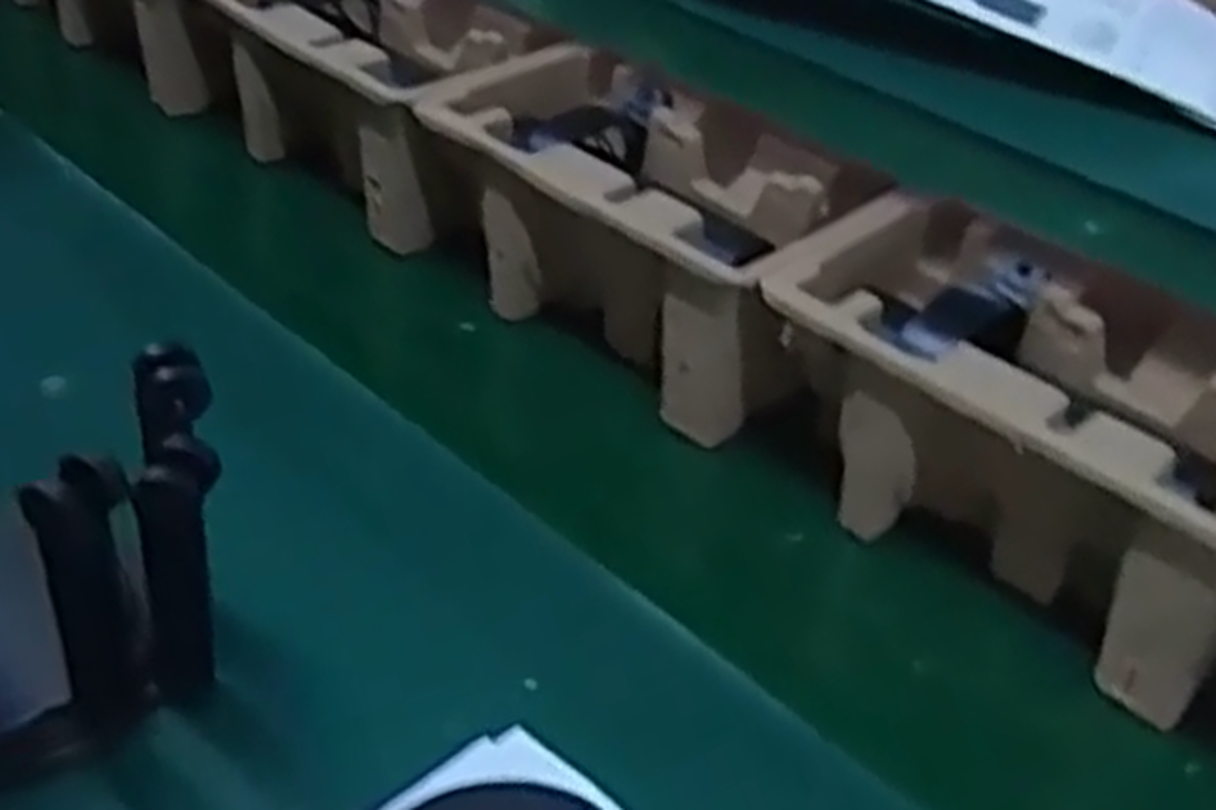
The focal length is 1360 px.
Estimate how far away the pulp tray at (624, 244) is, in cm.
71.2
